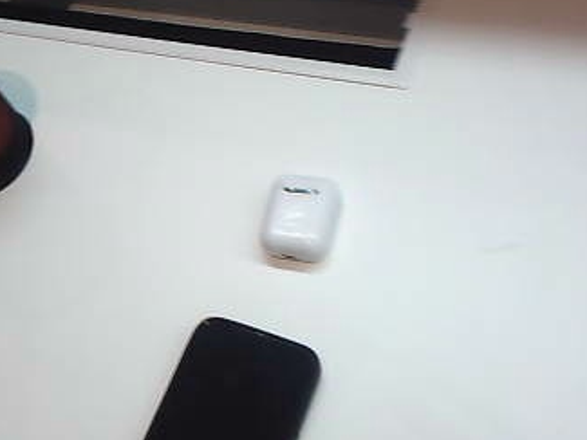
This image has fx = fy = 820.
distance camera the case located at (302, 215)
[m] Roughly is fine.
0.51 metres
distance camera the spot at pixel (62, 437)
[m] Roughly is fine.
0.48 metres
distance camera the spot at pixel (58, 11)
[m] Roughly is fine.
0.68 metres
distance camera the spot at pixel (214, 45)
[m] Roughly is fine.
0.62 metres
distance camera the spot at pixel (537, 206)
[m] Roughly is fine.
0.50 metres
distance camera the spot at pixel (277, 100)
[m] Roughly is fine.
0.58 metres
